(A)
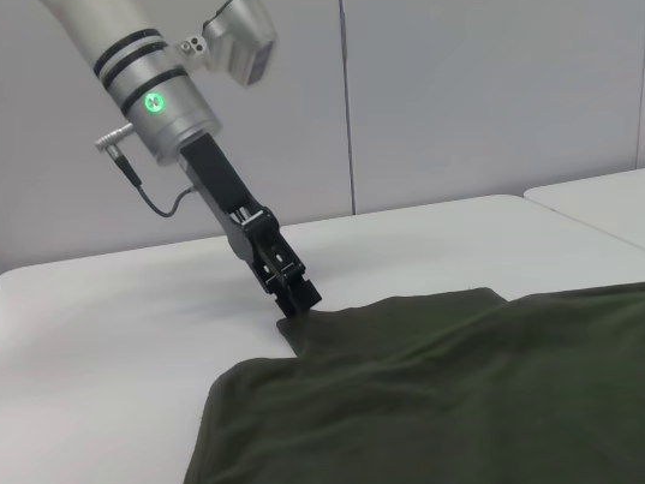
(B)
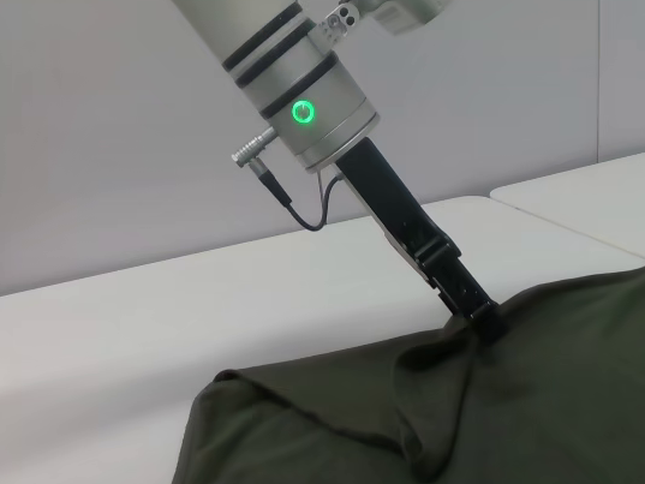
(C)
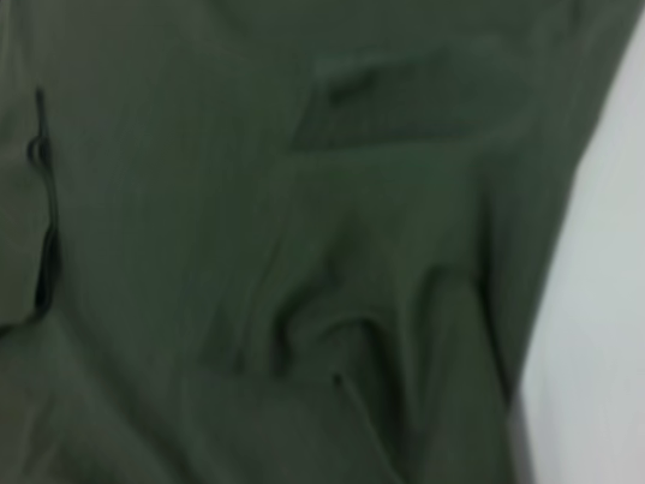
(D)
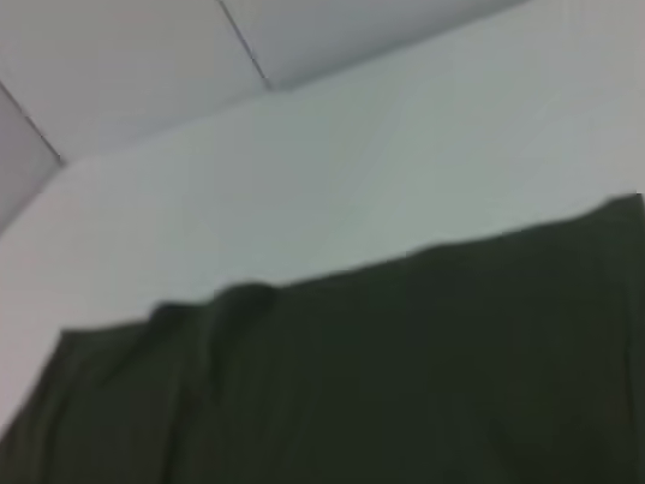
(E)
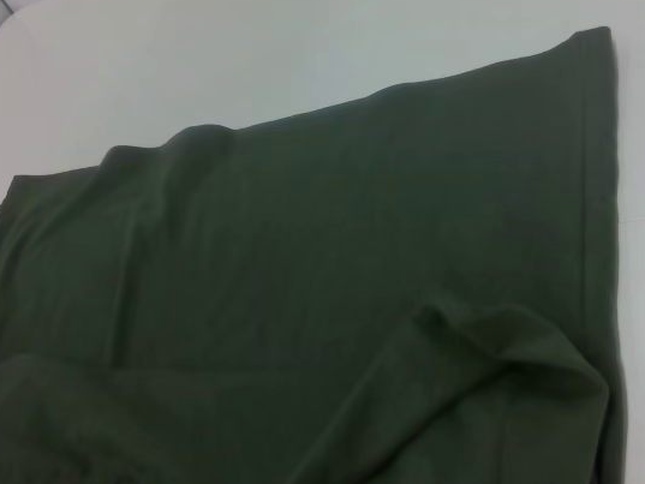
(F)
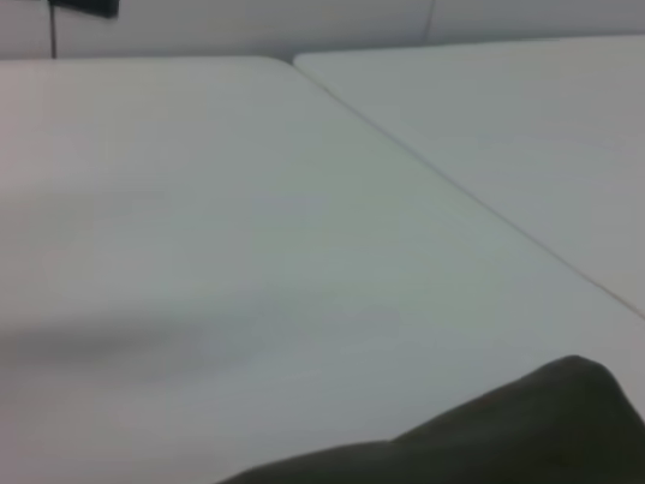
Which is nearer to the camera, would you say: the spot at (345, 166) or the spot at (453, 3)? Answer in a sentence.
For the spot at (345, 166) versus the spot at (453, 3), closer to the camera is the spot at (345, 166).
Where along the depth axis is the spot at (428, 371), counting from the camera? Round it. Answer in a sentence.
Seen from the camera, the spot at (428, 371) lies at a depth of 33 centimetres.
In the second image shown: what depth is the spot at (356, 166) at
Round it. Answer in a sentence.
The estimated depth of the spot at (356, 166) from the camera is 48 centimetres.
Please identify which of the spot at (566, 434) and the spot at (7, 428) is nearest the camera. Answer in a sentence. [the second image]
In the comparison between the spot at (566, 434) and the spot at (7, 428), the closer to the camera is the spot at (566, 434).
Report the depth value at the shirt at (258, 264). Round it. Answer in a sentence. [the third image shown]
Looking through the camera, the shirt at (258, 264) is about 35 centimetres away.
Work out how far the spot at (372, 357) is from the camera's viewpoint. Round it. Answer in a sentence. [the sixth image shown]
The estimated depth of the spot at (372, 357) from the camera is 34 centimetres.
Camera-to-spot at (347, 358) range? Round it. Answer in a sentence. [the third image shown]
As far as I can tell, the spot at (347, 358) is 30 centimetres from the camera.
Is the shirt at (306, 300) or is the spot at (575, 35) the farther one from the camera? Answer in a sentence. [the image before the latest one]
Between the spot at (575, 35) and the shirt at (306, 300), the one that lies farther from the camera is the spot at (575, 35).
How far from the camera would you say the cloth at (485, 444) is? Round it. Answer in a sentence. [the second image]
The distance from the camera to the cloth at (485, 444) is 42 centimetres.
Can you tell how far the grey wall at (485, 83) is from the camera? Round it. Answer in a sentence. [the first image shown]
From the lens, the grey wall at (485, 83) is about 87 centimetres away.
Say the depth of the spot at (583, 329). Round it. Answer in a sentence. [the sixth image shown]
From the lens, the spot at (583, 329) is about 36 centimetres away.
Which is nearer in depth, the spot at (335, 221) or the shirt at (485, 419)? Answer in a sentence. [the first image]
Out of the spot at (335, 221) and the shirt at (485, 419), closest to the camera is the shirt at (485, 419).
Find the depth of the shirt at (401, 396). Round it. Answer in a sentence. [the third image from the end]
From the lens, the shirt at (401, 396) is about 42 centimetres away.
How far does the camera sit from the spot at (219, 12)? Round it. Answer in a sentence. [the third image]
From where the picture was taken, the spot at (219, 12) is about 42 centimetres away.
